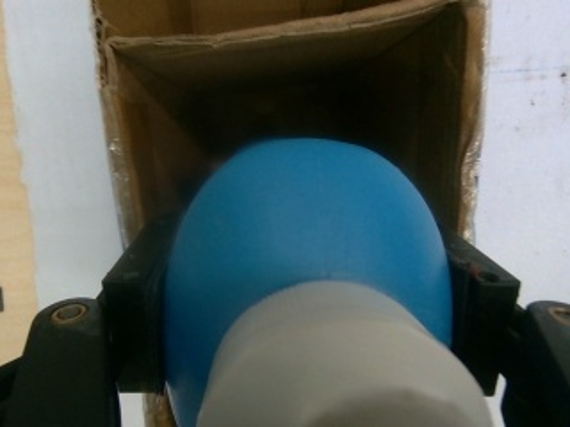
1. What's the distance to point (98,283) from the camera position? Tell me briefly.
That's 28.3 centimeters.
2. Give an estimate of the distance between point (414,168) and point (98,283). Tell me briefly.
The distance is about 24.6 centimeters.
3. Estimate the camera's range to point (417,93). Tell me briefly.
Roughly 13.1 centimeters.
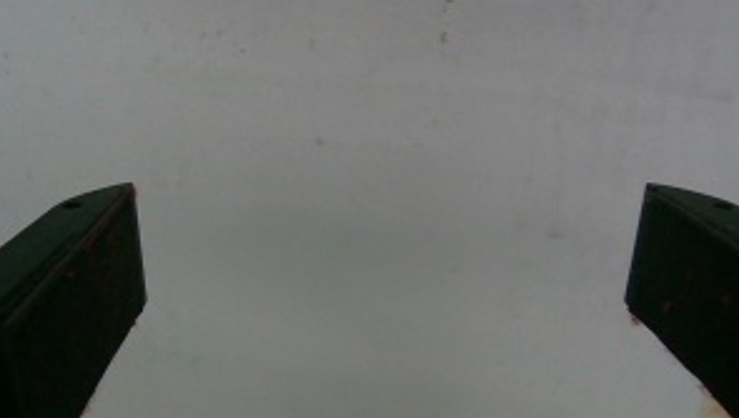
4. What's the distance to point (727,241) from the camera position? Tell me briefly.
That's 7.8 centimeters.
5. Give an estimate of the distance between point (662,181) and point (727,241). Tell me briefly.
The distance is about 14.9 centimeters.
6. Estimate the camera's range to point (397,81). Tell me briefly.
Roughly 20.6 centimeters.
